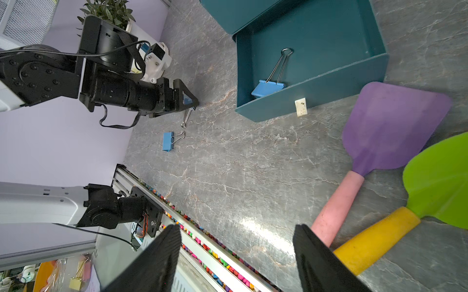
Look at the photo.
### Is moving up or moving down in the wrist cam view what aims the gripper at the purple shovel @ (395, 126)?
up

### lateral offset of the purple shovel @ (395, 126) from the gripper fingers in centimeters? No need to be exact. Write numbers in words.
right by seventeen centimetres

